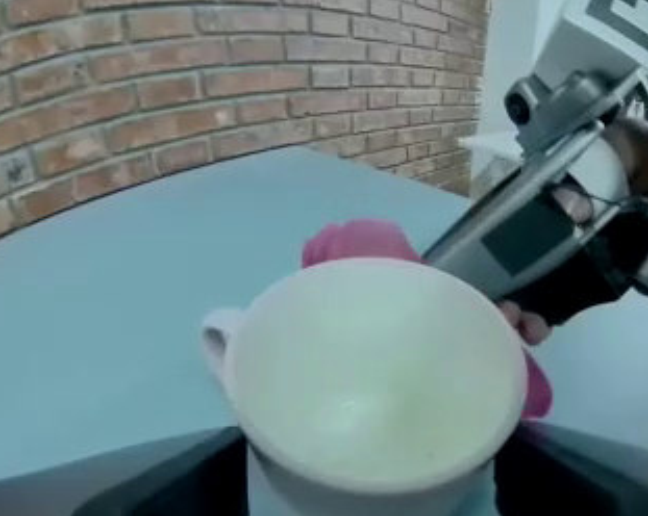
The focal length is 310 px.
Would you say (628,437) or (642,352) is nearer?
(628,437)

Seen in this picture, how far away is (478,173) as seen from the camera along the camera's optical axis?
3.634ft

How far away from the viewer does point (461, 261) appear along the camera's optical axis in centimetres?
10.5

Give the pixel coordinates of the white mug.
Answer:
(374, 381)

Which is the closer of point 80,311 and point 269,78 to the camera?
point 80,311

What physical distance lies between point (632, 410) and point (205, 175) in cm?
59.0

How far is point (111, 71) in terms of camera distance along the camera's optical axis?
398 millimetres

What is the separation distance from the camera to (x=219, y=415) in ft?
0.523

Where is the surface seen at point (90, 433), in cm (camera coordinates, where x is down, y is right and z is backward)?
(9.9, -13.7, -14.7)

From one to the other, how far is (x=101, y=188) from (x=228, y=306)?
392 mm

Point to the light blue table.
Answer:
[1, 350]

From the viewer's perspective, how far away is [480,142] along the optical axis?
0.797m

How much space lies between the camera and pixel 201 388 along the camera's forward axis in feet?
0.576

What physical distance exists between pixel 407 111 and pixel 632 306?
0.773 m

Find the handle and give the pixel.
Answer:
(217, 338)

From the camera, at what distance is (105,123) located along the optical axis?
42.6 cm

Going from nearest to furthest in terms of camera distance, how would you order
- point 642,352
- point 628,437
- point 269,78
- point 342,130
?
1. point 628,437
2. point 642,352
3. point 269,78
4. point 342,130

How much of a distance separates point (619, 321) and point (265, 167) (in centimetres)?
52.5

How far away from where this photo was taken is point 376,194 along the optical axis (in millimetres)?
421

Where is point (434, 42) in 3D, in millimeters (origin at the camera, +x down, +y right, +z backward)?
(-624, 301, -767)
